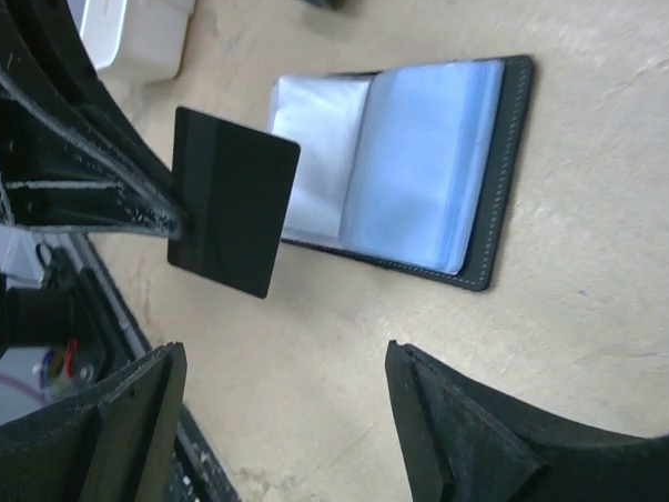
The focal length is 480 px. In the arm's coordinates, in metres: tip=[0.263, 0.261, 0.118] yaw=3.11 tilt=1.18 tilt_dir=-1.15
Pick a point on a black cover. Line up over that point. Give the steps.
Black cover: at (475, 277)
Going straight down, the gripper lands at: (454, 326)
Offset right in the image: about 0.013 m
Offset up in the image: about 0.021 m
Image right, in the arm's axes = (cos(yaw), sin(yaw)) = (cos(3.11), sin(3.11)) = (-1.000, 0.032)
Image up, in the arm's axes = (-sin(yaw), cos(yaw)) = (-0.032, -1.000)
Move = offset right * image right + offset up * image up = 0.013 * (-1.000, 0.032) + 0.021 * (-0.032, -1.000) = (-0.014, -0.021) m
Goal = tip + move = (0.263, 0.261) + (-0.014, -0.021) = (0.249, 0.240) m
Length of the move = sqrt((-0.014)^2 + (-0.021)^2) = 0.025 m
Lined up to begin with (within 0.02 m)? 0.025 >= 0.02, so no
